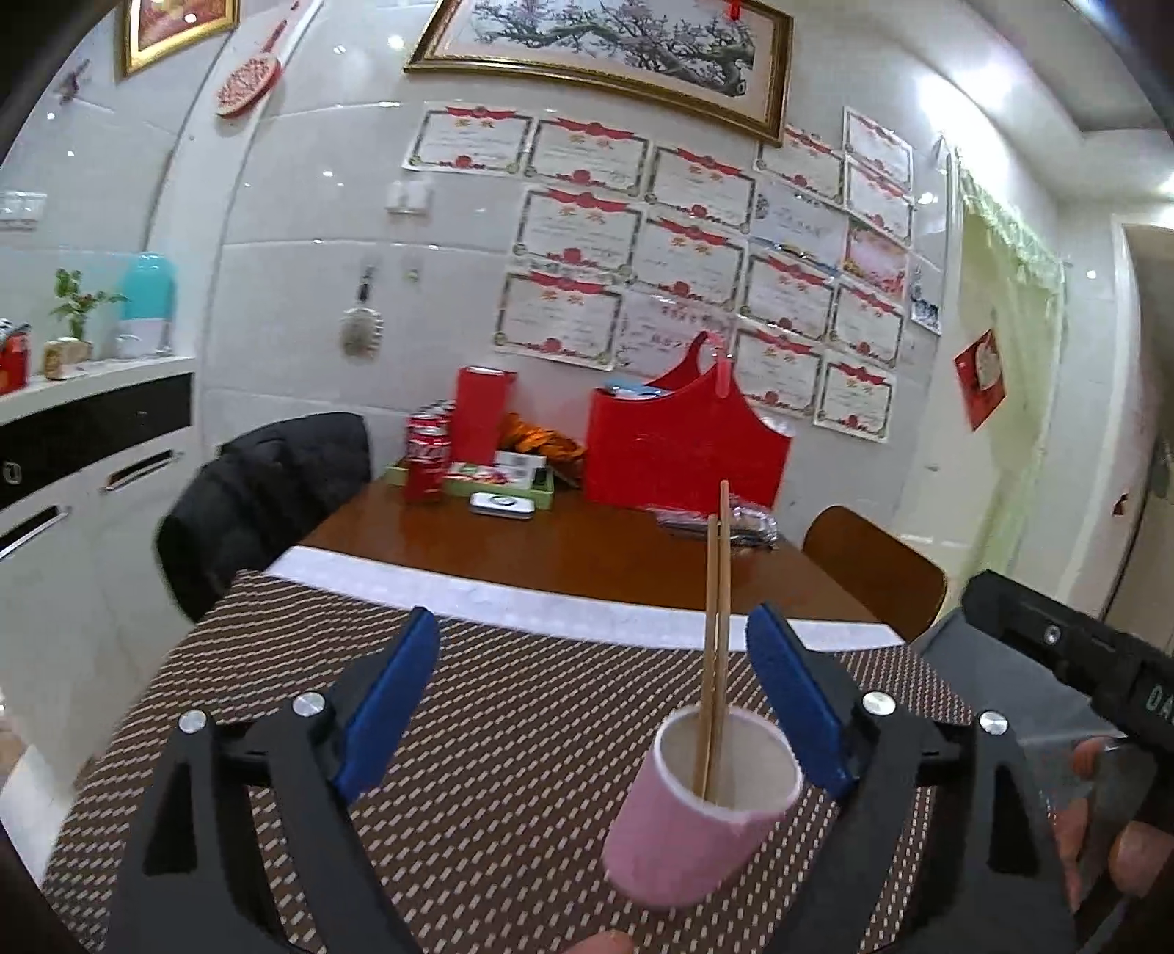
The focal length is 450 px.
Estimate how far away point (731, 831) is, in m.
0.148
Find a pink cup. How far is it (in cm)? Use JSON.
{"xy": [670, 849], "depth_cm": 16.3}
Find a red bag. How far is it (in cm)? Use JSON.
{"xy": [666, 452], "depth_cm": 85.2}
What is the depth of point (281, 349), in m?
0.881
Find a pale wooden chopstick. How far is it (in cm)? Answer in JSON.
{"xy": [706, 726], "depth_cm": 20.5}
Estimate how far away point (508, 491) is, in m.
0.760
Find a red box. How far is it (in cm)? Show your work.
Position in the image: (483, 389)
Opposite edges: (453, 411), (502, 419)
Size in the image = √((502 − 453)² + (419 − 411)²) = 50 px
Physical size ≈ 9.7 cm
Depth = focal length × physical size ÷ size in the image = 450 × 9.7 ÷ 50 = 87.3 cm
